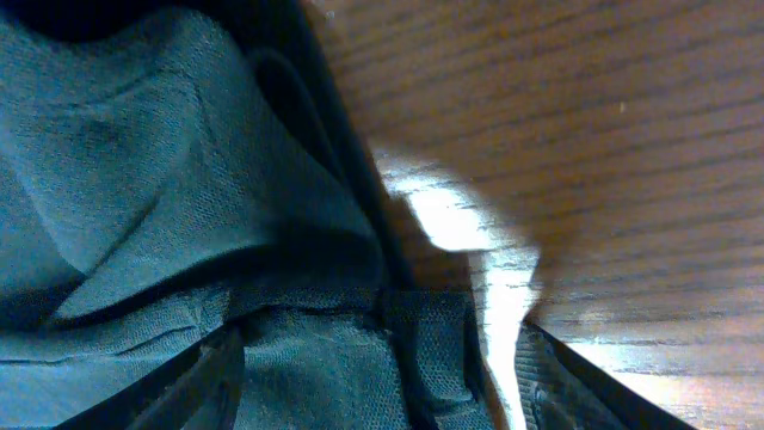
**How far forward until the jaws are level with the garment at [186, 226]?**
12 millimeters

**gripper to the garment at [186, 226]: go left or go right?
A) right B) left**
B

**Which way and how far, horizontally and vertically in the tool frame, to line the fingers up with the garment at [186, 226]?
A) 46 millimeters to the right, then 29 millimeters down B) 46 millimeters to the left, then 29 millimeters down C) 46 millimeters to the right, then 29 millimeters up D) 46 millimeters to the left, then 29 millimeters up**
D

